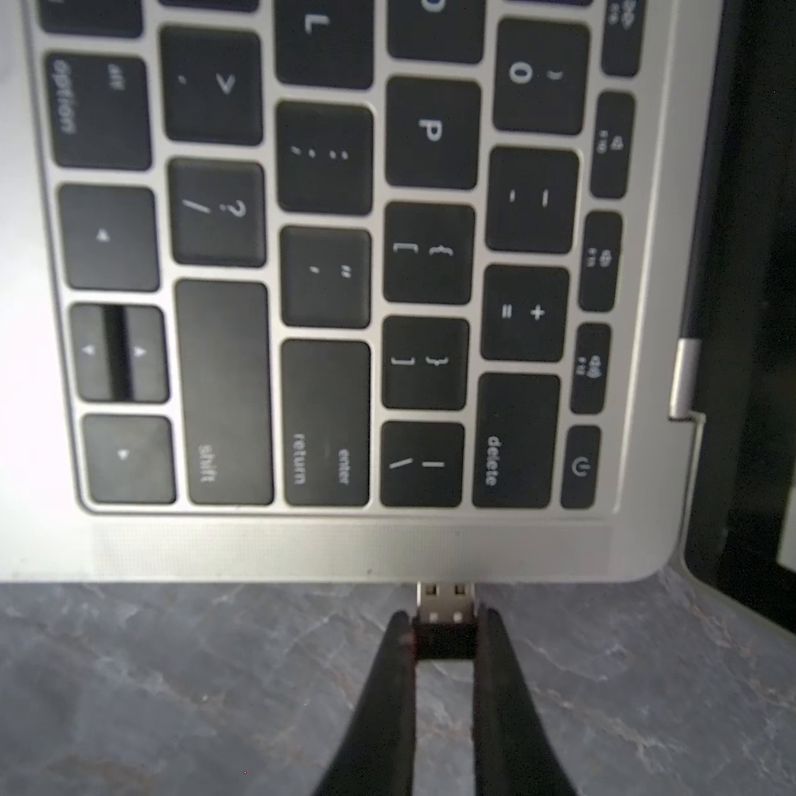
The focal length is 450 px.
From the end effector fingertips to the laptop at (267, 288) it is 75 mm.
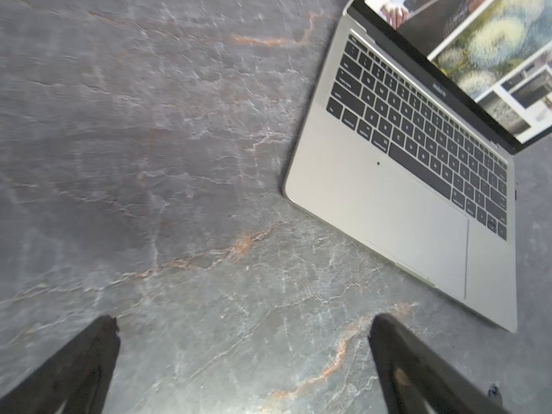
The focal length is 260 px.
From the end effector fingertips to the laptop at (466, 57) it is 371 mm.
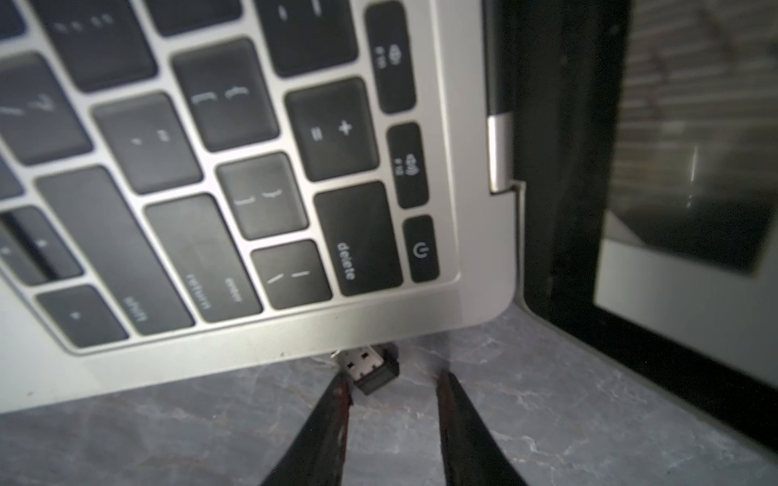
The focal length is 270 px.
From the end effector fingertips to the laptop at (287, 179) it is 76 mm.
